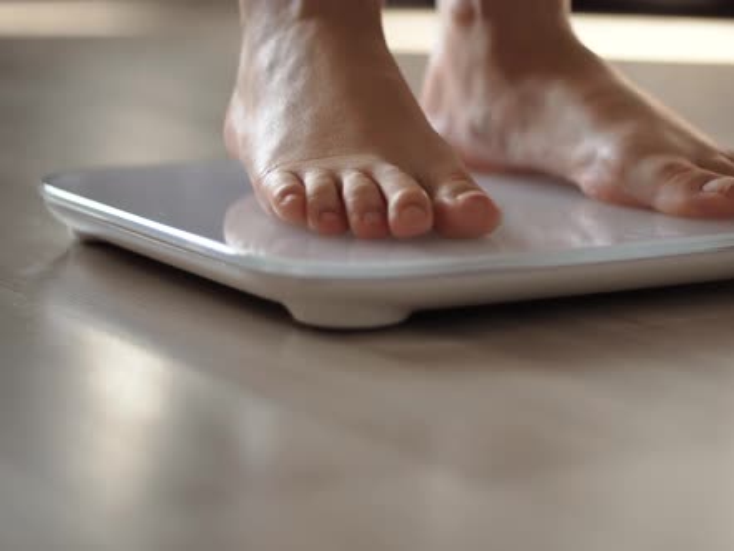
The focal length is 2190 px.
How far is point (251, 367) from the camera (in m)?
0.864
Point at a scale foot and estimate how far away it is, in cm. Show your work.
Location: (346, 314)
Endpoints: (289, 312), (411, 314)
Apparent size = sqrt((411 - 289)^2 + (314 - 312)^2) = 122 px
Actual size: about 5.0 cm
Depth = focal length * actual size / apparent size = 2190 * 5.0 / 122 = 89.8 cm
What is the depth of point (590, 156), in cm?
108.7
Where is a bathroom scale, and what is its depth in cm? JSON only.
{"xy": [460, 268], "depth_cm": 90.5}
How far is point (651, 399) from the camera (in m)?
0.833
